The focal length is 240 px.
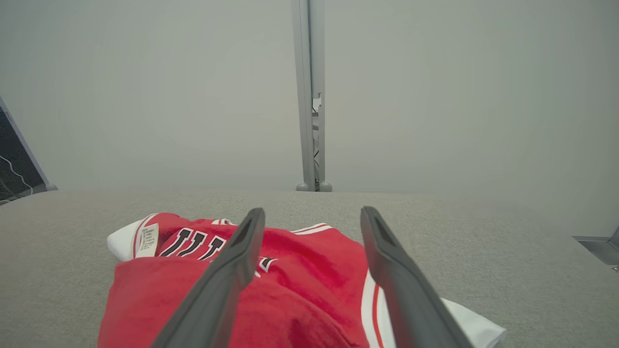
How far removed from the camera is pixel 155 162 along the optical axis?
0.783 metres

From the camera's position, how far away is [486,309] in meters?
0.215

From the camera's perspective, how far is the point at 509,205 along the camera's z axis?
0.391 metres

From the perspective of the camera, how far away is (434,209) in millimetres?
377

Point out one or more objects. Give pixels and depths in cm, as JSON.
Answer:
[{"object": "garment", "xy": [300, 276], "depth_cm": 16.8}]

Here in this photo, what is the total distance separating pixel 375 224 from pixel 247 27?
25.94 inches

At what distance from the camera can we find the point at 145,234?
0.719 ft

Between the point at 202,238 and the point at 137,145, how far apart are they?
2.382 feet

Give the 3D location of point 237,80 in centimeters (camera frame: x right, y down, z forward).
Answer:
(-19.0, -30.2, 63.5)

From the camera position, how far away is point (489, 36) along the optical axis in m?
0.525

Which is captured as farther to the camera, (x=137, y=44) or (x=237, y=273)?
(x=137, y=44)

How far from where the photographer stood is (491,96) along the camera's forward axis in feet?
1.911

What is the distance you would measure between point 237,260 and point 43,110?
1.098 metres

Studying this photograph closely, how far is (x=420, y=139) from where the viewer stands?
0.658 meters

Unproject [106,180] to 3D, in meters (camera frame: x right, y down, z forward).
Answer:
(-0.721, -0.047, 0.839)

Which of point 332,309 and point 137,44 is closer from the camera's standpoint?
point 332,309

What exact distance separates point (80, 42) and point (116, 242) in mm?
735

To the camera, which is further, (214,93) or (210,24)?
(214,93)
